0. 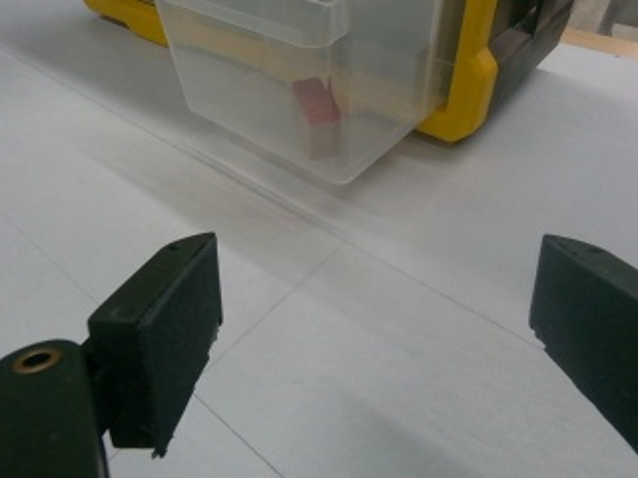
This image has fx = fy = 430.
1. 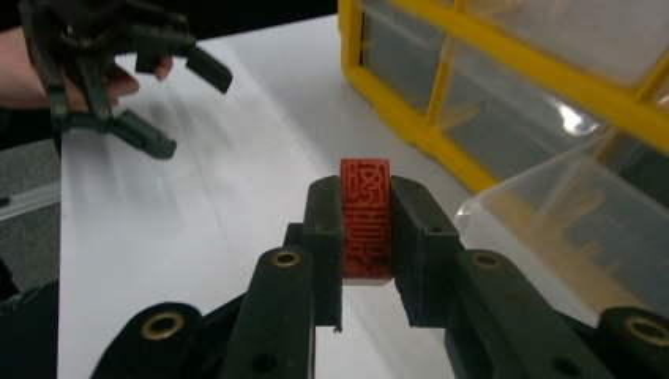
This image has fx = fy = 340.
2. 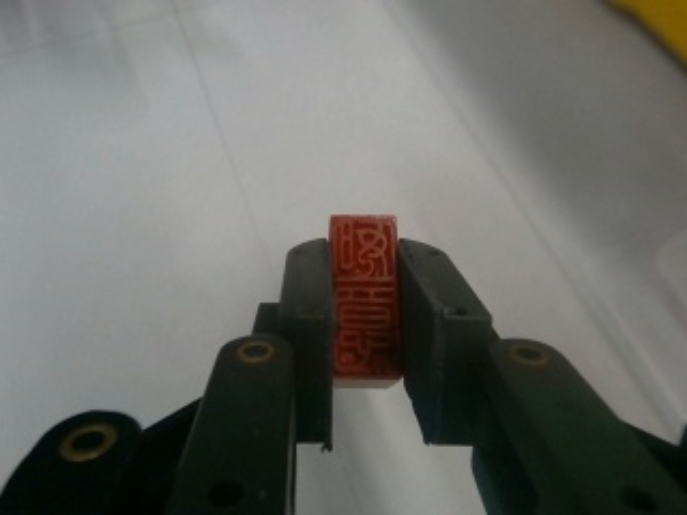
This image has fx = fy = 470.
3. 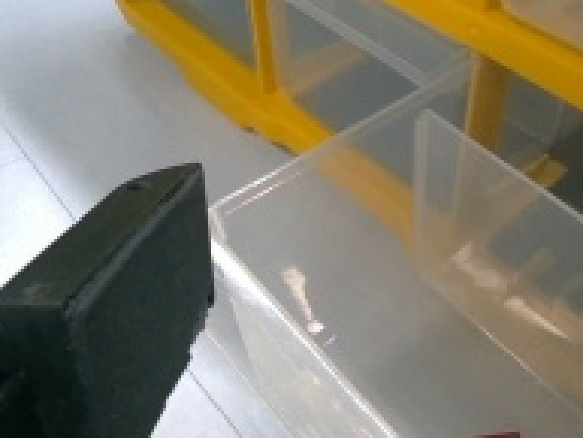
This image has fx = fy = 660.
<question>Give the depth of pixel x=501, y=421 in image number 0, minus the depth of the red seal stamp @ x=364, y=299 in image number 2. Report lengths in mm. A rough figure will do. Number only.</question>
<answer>51</answer>
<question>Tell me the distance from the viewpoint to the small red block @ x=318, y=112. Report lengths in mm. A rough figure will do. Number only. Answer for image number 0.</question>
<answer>175</answer>
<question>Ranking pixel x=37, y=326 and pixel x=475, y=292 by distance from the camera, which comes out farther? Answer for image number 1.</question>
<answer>pixel x=37, y=326</answer>
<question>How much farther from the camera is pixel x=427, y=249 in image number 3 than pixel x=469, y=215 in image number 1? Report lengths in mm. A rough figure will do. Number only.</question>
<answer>83</answer>
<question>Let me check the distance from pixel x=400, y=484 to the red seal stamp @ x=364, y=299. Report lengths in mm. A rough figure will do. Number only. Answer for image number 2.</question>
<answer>68</answer>
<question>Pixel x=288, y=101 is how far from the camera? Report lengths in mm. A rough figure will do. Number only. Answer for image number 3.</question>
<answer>302</answer>
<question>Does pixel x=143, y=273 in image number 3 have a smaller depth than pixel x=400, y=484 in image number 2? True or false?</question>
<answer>True</answer>
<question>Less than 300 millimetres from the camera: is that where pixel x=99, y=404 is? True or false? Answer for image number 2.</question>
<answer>True</answer>
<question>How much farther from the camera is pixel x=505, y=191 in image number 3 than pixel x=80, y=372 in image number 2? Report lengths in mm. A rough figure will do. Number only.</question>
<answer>21</answer>
